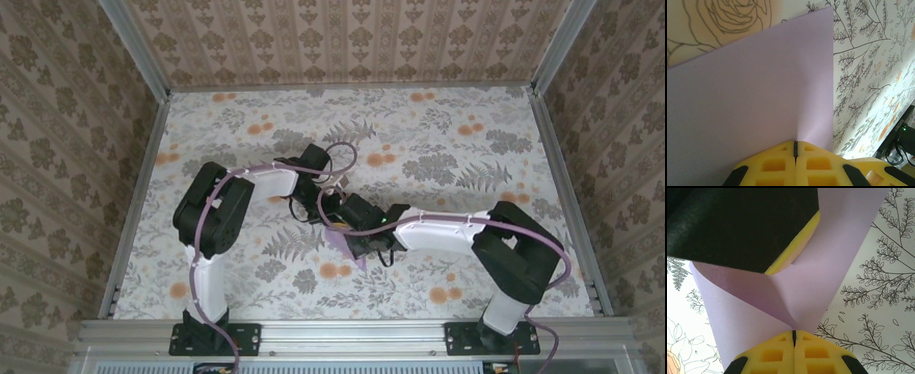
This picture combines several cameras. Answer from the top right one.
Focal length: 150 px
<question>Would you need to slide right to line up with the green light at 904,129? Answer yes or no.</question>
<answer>yes</answer>
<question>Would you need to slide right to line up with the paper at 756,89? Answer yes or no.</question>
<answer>no</answer>
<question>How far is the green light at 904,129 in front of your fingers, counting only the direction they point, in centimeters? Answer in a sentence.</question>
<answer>Only counting the approach direction, the green light at 904,129 is forward of the fingertip plane by 22.5 cm.</answer>
